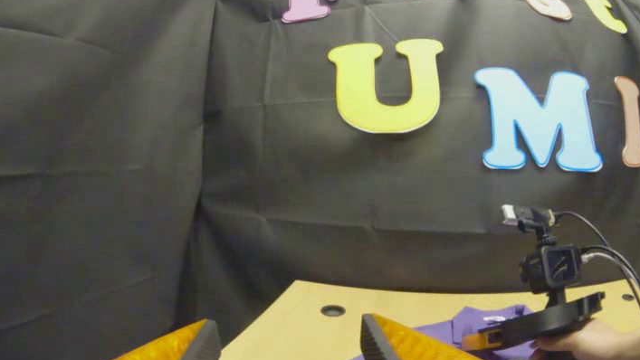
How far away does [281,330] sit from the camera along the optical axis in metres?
0.497

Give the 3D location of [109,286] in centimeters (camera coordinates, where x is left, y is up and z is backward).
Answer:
(55.9, -32.5, -57.9)

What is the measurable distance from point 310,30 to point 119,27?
0.532 meters

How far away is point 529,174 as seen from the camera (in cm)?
60.6

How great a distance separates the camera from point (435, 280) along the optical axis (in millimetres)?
681

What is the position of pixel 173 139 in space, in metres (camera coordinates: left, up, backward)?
(0.437, 0.143, -0.785)

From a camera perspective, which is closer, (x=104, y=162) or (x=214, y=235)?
(x=104, y=162)

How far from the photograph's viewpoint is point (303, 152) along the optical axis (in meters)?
0.734

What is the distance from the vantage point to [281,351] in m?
0.425

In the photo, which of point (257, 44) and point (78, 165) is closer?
point (78, 165)

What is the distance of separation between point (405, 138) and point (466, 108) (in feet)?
0.599

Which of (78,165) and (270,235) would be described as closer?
(78,165)

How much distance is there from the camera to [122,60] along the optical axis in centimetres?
57.5

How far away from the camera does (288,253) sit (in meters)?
0.768

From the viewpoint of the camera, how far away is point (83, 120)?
0.503m

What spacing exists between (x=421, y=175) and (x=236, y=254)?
1.882ft

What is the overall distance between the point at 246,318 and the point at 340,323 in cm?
45.1

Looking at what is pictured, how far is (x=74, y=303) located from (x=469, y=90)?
3.776 ft

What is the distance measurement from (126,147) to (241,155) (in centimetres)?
32.5

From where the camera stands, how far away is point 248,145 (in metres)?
0.784

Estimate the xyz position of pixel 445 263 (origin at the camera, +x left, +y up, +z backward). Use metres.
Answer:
(-0.331, -0.239, -0.672)
